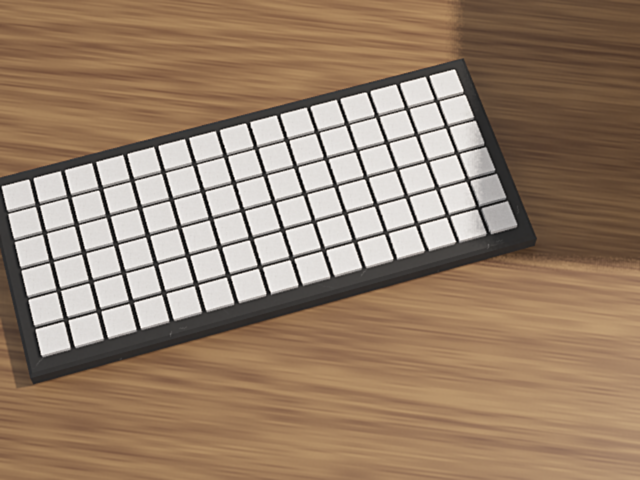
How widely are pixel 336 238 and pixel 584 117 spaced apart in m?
0.180

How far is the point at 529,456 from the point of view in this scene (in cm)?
81.9

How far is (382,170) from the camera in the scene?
2.881 feet

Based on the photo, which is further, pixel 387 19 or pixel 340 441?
pixel 387 19

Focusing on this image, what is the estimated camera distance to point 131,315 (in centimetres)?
83.7

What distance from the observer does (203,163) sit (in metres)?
0.880

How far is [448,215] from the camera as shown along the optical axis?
86.8 cm

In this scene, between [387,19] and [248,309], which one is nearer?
[248,309]

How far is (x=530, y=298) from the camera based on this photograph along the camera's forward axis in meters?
0.860

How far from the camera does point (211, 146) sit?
34.83 inches

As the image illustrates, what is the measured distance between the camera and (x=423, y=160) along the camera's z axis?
2.895 ft

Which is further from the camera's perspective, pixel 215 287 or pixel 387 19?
pixel 387 19

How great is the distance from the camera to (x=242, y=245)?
856 millimetres

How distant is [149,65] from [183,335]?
0.190 meters

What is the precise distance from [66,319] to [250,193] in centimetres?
13.0

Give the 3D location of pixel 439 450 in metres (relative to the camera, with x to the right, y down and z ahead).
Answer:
(0.066, 0.117, 0.820)

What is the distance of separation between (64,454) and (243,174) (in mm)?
193

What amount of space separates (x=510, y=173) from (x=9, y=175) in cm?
29.8

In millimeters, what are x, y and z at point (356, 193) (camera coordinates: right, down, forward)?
(21, -27, 871)

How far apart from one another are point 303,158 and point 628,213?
0.646 ft

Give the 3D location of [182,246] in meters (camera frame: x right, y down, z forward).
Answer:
(-0.079, 0.004, 0.856)
